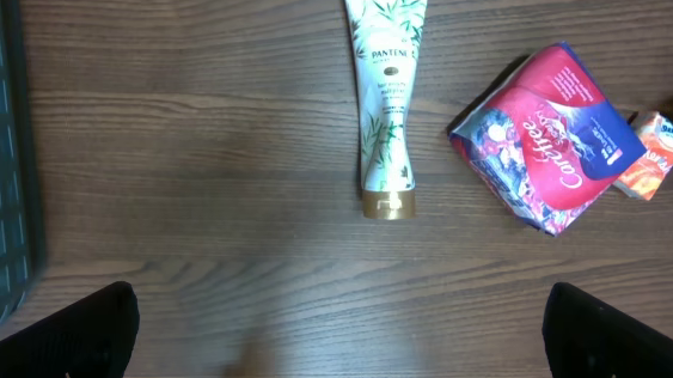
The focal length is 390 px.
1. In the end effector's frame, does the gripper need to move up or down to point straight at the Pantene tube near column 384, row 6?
Move up.
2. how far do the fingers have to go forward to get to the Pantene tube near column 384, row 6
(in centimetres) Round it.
Something like 30 centimetres.
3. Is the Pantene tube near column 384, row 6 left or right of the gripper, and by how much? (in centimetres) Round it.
Roughly 4 centimetres right.
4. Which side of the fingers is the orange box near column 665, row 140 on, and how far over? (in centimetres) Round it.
32 centimetres right, more or less.
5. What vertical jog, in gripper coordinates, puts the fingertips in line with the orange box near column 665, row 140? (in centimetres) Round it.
It's 7 centimetres down in the gripper's frame.
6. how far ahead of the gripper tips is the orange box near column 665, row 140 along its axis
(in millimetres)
269 millimetres or so.
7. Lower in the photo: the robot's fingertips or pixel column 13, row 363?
In the photo, pixel column 13, row 363 appears lower than the robot's fingertips.
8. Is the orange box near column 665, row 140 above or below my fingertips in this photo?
The orange box near column 665, row 140 appears above the fingertips in the photo.
